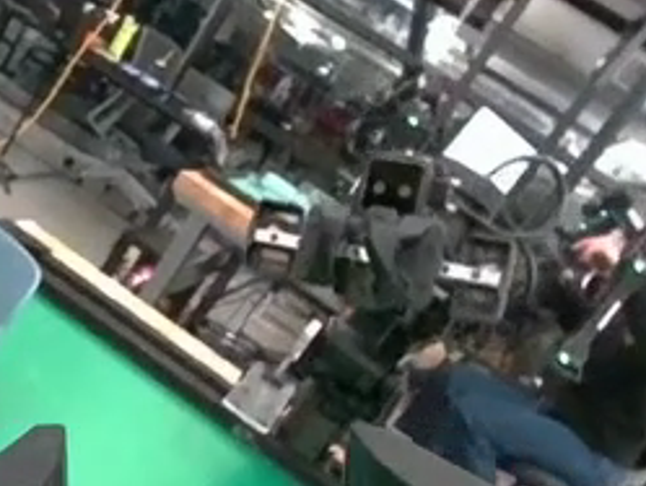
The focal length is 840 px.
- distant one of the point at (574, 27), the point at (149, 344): the point at (574, 27)
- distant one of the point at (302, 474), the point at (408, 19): the point at (408, 19)
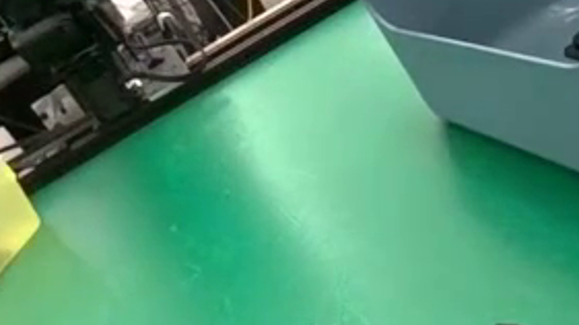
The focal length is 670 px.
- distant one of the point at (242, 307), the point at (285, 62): the point at (285, 62)
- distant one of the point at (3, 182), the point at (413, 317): the point at (3, 182)
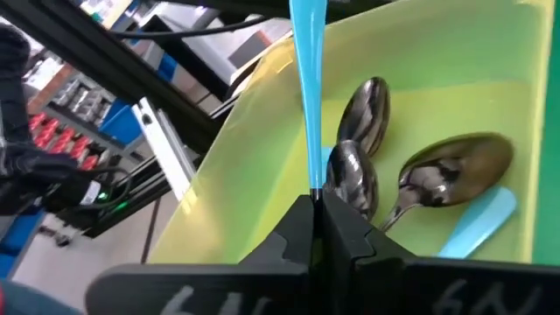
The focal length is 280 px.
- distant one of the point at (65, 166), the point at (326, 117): the point at (65, 166)
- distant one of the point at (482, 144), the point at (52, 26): the point at (52, 26)
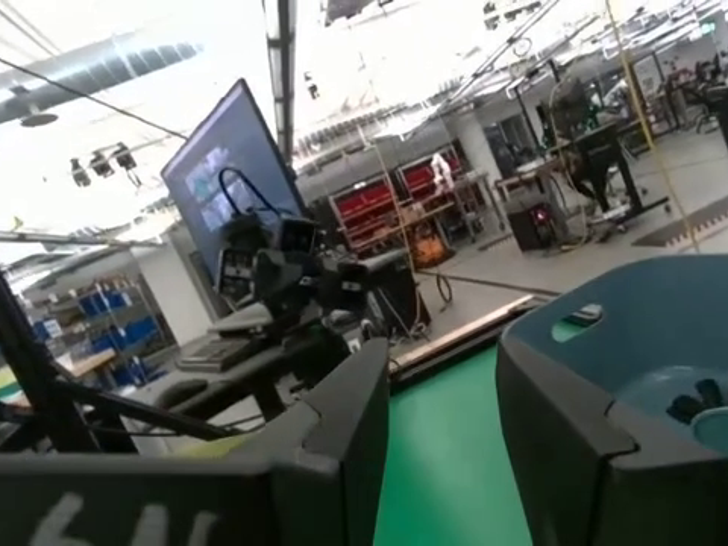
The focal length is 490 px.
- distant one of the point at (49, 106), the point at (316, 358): the point at (49, 106)
